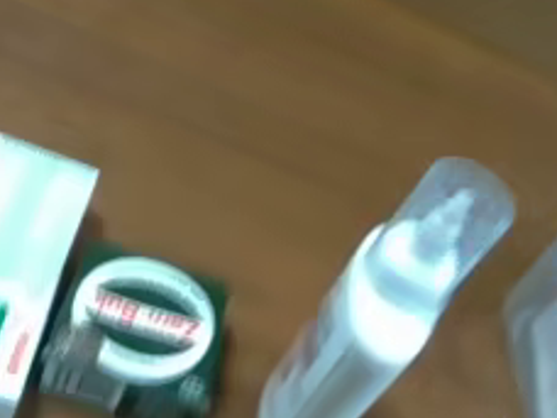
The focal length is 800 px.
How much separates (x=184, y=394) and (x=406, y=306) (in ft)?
0.301

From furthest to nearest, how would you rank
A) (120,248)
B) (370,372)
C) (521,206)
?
(521,206) > (120,248) > (370,372)

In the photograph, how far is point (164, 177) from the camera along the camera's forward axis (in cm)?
40.1

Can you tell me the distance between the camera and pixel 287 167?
1.449ft

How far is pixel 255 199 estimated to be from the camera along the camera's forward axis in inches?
16.34

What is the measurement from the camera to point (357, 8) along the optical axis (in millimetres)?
596

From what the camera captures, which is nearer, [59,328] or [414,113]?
[59,328]

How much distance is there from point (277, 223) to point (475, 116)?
21.1 centimetres

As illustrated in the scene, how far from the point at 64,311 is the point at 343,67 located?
29.8cm

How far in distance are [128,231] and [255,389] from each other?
96 millimetres

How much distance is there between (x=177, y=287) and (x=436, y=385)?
5.39 inches

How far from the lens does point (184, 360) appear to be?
29.9 cm

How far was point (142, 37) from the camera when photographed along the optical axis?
0.473 m

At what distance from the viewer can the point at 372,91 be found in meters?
0.527

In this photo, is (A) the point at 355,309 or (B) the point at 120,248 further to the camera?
(B) the point at 120,248

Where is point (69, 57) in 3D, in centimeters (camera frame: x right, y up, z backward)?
(-11.5, 8.3, -43.5)

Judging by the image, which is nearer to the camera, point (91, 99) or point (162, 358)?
point (162, 358)

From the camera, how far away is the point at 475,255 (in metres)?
0.248

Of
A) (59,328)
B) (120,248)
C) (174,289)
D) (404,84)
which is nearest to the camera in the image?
(59,328)

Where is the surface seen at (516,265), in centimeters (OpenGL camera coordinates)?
(13.6, -3.3, -46.1)

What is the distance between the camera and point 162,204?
1.269ft

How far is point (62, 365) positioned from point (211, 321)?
6.2cm

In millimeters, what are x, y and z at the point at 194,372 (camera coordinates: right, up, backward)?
(-32, -62, -297)
